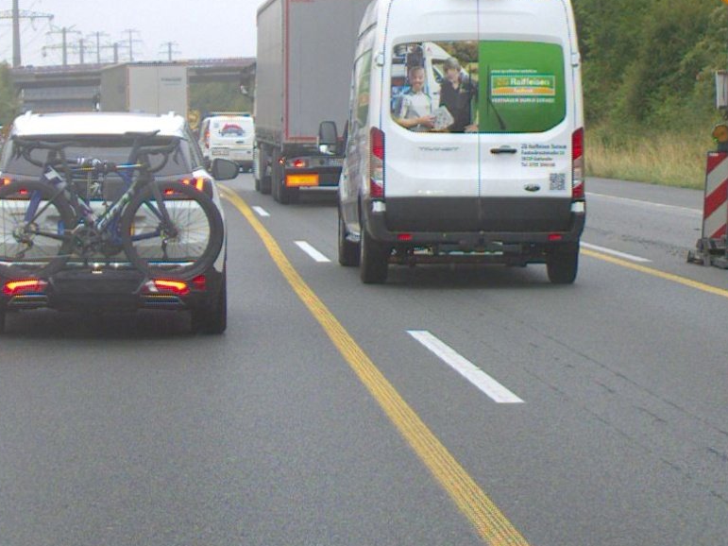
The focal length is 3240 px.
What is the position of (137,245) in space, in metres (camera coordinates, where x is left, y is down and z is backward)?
(1.49, -0.18, -21.27)

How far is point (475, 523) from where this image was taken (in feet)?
40.3

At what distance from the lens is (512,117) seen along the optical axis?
28.9m

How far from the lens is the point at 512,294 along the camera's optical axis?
1115 inches

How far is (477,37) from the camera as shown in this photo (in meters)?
28.9

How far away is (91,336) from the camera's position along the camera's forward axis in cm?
2090

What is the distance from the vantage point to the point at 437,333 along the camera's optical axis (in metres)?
23.2

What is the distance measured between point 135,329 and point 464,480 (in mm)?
7617

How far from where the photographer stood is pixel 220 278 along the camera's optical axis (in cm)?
2153

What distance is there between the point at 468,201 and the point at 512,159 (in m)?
0.54

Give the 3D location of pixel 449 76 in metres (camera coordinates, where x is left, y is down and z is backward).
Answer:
(-0.77, -1.75, -28.90)

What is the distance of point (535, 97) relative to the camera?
28.9 metres

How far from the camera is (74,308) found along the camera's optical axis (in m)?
21.0

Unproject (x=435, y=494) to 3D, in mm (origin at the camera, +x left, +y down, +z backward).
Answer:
(-293, 899, -13289)
